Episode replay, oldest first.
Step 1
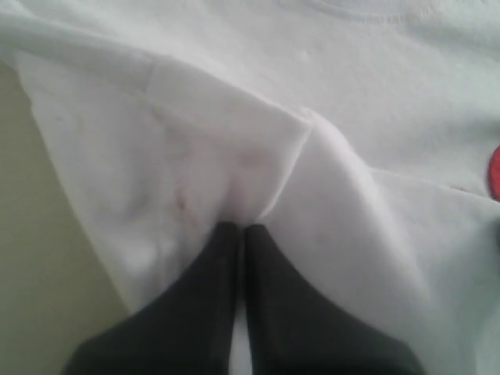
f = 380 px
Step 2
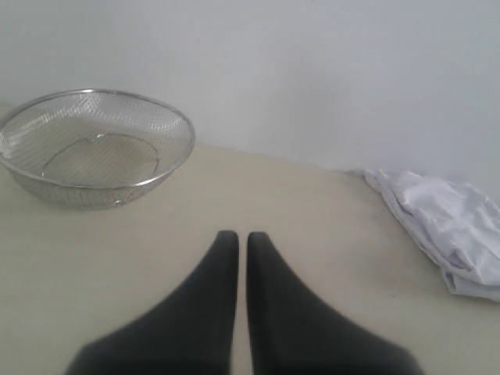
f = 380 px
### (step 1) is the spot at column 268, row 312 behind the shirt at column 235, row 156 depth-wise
no

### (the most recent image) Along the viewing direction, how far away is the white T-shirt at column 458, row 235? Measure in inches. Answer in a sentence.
The distance from the camera to the white T-shirt at column 458, row 235 is 21.7 inches.

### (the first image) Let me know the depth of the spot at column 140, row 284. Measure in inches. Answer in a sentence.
The photo places the spot at column 140, row 284 at a depth of 4.6 inches.

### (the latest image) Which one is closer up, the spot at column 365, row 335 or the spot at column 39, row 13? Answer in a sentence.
The spot at column 365, row 335 and the spot at column 39, row 13 differ in depth, and the closer of them is the spot at column 365, row 335.

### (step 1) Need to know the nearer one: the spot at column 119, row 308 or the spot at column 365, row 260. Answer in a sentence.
Checking the spot at column 119, row 308 against the spot at column 365, row 260, the one with less depth is the spot at column 119, row 308.

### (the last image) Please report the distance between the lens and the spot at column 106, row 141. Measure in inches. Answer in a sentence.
The spot at column 106, row 141 is at a depth of 24.5 inches.

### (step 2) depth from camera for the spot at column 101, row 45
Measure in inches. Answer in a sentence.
The depth of the spot at column 101, row 45 is 24.2 inches.

